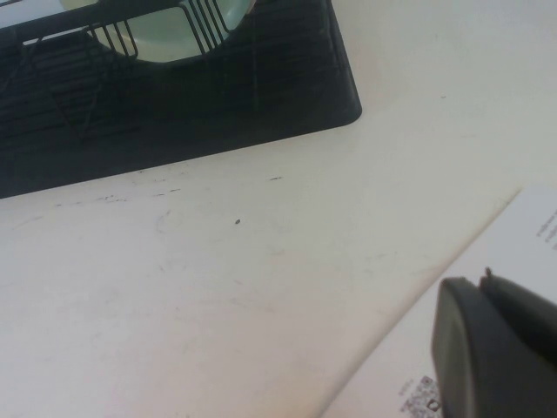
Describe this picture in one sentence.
A scuffed, pale surface holds a black rack with something pale and round in it at the top, while a white sheet with printed marks lies at the lower right, partly behind a dark gripper part.
Is point [384, 279] in excess of 10 centimeters from the lens?
Yep
depth of point [518, 195]
Approx. 30.4 centimeters
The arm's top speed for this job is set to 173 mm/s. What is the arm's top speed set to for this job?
The arm's top speed is set to 173 mm/s.
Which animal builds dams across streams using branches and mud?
The beaver
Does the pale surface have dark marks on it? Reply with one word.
Yes
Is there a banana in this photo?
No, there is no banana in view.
Looking at this photo, what's the depth of the white printed sheet @ [522, 235]?
Approx. 27.9 centimeters
